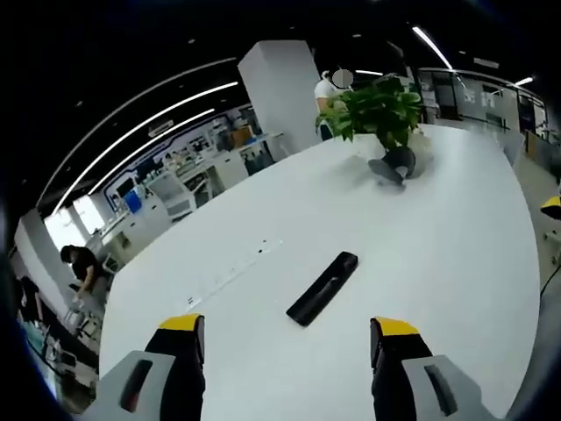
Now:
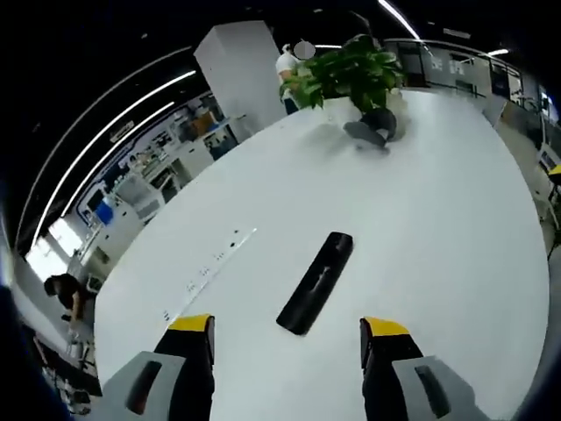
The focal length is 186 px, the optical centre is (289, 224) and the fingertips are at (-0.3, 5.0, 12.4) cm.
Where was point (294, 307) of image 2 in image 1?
[303, 303]
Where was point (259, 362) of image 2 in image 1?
[265, 346]
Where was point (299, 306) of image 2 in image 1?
[307, 303]
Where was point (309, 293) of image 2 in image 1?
[317, 295]
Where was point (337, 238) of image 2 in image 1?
[346, 256]
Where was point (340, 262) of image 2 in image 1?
[344, 276]
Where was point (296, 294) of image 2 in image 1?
[306, 294]
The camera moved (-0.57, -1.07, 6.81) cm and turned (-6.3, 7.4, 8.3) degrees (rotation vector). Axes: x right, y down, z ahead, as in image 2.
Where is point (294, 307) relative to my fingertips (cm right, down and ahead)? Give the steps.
In image 1: (303, 303)
Lens distortion: small
Corrected for the turn = (303, 303) rotated by (6.3, -7.4, -8.3) degrees = (288, 279)
Disparity in y = 279 - 307 = -28 px
Pixels from centre = 279 - 224 = 55 px
Depth = (focal length × move down - pixels from centre × move ahead) / disparity = (186 × (-1.07) - 55 × 6.81) / (-28) = (-199.02 - 374.55) / (-28) = -573.57 / (-28) = 20.5 cm
Right of the camera ≈ 0.7 cm
Down from the camera ≈ 9.8 cm
From the fingertips = (right, down, depth) - fingertips = (0.7, 9.8, 20.5) - (-0.3, 5.0, 12.4) = (1.0, 4.8, 8.1) cm
Between the fingers? no
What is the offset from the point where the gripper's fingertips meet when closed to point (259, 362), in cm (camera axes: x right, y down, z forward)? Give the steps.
In image 1: (265, 346)
Lens distortion: too large to triangulate
Depth by eye ≈ 18.5 cm
Right of the camera ≈ -3.7 cm
Down from the camera ≈ 17.4 cm
From the fingertips = (right, down, depth) - fingertips = (-3.7, 17.4, 18.5) - (-0.3, 5.0, 12.4) = (-3.4, 12.4, 6.1) cm
Between the fingers? no
